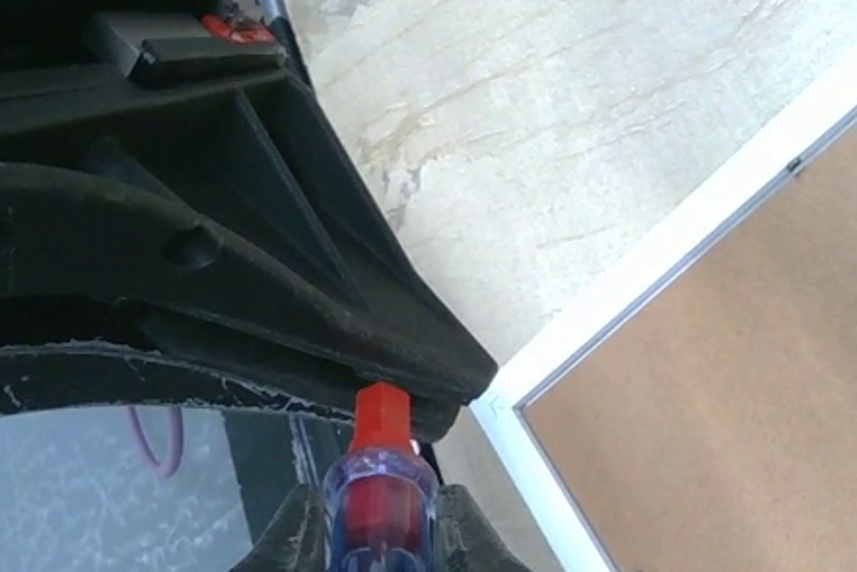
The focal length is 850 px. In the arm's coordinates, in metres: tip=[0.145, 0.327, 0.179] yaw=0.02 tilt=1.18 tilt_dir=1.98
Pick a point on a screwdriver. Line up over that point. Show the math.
Screwdriver: at (401, 571)
Going straight down, the gripper lands at: (730, 508)
Gap right in the image ≈ 0.025 m (as if seen from straight overhead; perspective puts the point's pixel left of the landing spot)
Gap up in the image ≈ -0.010 m
Image right, in the arm's axes = (cos(yaw), sin(yaw)) = (cos(0.02), sin(0.02)) = (1.000, 0.020)
Image up, in the arm's axes = (-sin(yaw), cos(yaw)) = (-0.020, 1.000)
Move = gap right × image right + gap up × image up = 0.025 × (1.000, 0.020) + (-0.010) × (-0.020, 1.000) = (0.025, -0.009) m
Target = tip + move = (0.145, 0.327) + (0.025, -0.009) = (0.170, 0.318) m
Length of the move = √(0.025² + (-0.009)²) = 0.027 m
Lined up before the move (within 0.02 m)? 0.027 ≥ 0.02, so no
